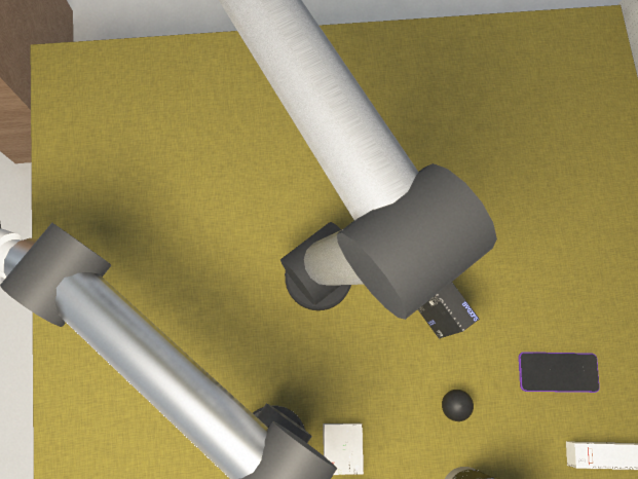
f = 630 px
In this image, the depth of pixel 208,417 is roughly 73.4cm.
From the lens, the box at 448,312 is about 106.0cm away.
Pixel 7,298 appears at a camera distance of 186.4cm.
Measured from the camera, pixel 63,409 is 115.5cm away.
Pixel 623,453 and pixel 623,58 differ in depth, and the closer of them is pixel 623,453.
From the lens, the phone at 558,372 is about 120.7cm away.
